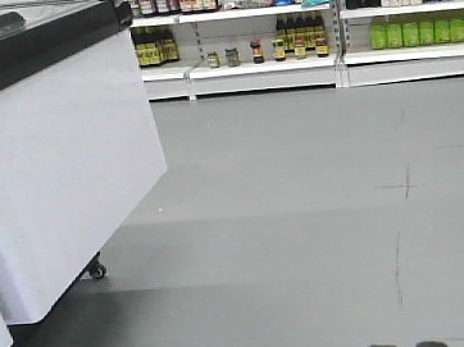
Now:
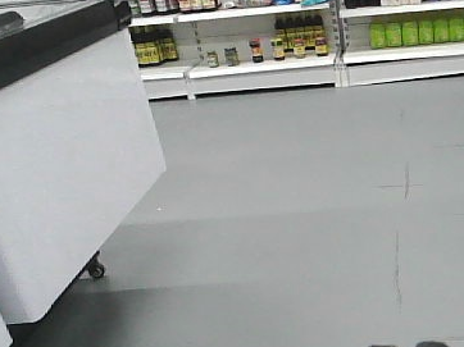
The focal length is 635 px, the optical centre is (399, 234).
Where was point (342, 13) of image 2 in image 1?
[343, 14]
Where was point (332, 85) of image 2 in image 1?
[333, 85]
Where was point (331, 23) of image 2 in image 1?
[331, 24]
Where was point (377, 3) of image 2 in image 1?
[378, 3]
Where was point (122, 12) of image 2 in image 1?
[123, 12]
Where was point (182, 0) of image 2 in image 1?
[183, 1]
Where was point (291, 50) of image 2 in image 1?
[292, 51]
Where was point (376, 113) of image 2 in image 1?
[376, 113]
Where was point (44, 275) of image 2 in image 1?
[45, 276]
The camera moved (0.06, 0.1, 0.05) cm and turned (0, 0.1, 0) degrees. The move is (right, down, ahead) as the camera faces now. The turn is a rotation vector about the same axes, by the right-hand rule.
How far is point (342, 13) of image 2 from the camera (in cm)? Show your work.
Match in image 1: (343, 14)
Lens distortion: small
With the camera's turn undone = (343, 14) rotated by (0, -0.1, 0) degrees = (342, 14)
Parallax in y = 14 - 13 = 1 px, too small to triangulate
Depth ~ 388.4 cm
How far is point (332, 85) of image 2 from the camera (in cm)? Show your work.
Match in image 1: (333, 85)
Lens distortion: small
With the camera's turn undone = (333, 85) rotated by (0, -0.1, 0) degrees = (332, 85)
Parallax in x = 332 - 332 = 0 px, too small to triangulate
Depth ~ 402.8 cm
